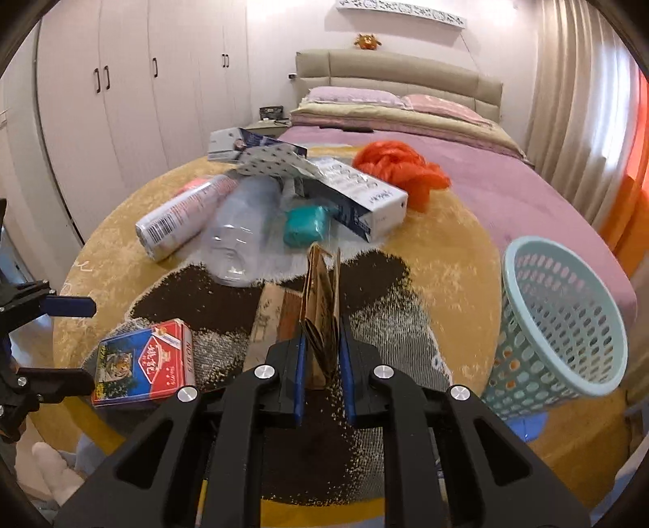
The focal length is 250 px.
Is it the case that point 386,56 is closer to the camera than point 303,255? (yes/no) No
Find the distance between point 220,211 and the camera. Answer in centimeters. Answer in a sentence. Point 220,211 sits about 21.7 cm away.
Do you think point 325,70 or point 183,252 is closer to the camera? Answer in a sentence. The closer one is point 183,252.
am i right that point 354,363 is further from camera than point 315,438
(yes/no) No
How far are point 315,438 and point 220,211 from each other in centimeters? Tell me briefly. Approximately 20.1 cm.
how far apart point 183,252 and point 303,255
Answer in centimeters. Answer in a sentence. I'd say 13.3 cm.
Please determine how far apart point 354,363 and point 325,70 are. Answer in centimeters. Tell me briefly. Looks like 233.5 cm.
